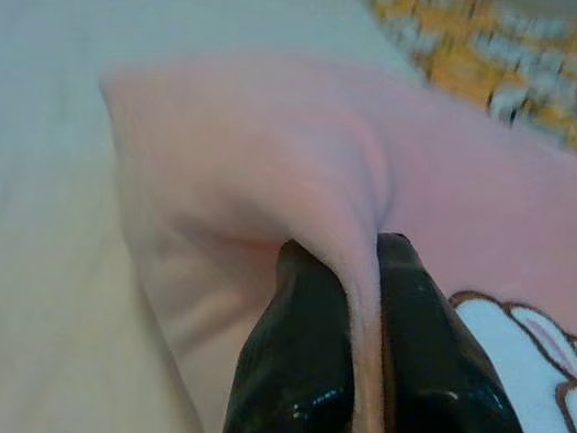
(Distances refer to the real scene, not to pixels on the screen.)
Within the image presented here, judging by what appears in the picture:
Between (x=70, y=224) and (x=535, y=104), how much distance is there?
0.634 meters

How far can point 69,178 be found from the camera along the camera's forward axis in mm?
366

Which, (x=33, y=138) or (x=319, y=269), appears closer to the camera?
(x=319, y=269)

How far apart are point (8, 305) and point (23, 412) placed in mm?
70

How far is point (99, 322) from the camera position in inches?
10.82

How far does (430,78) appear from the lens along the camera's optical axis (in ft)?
2.192

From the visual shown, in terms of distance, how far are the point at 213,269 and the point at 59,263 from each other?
0.211 meters

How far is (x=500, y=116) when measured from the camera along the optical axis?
0.590 meters

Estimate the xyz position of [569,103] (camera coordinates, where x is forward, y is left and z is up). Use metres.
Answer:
(0.674, -0.441, 0.177)

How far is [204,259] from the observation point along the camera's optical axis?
5.40 inches

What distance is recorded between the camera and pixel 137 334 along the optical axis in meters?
0.273

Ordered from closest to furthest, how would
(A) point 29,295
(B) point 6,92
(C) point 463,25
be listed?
(A) point 29,295
(B) point 6,92
(C) point 463,25

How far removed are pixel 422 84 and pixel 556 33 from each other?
589 mm

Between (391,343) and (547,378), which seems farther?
(547,378)

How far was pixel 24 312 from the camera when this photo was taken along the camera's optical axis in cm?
27.1

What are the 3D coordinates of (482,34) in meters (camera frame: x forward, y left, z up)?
(0.875, -0.390, 0.367)

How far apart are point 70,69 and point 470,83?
545mm

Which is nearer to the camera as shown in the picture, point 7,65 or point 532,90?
point 7,65

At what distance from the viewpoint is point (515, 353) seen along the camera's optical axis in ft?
0.436

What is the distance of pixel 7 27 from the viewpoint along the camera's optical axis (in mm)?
557

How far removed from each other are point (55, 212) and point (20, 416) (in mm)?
152

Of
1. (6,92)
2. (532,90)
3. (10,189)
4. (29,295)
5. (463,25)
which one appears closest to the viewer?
(29,295)

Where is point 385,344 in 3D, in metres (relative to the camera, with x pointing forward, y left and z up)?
(0.062, -0.013, -0.018)
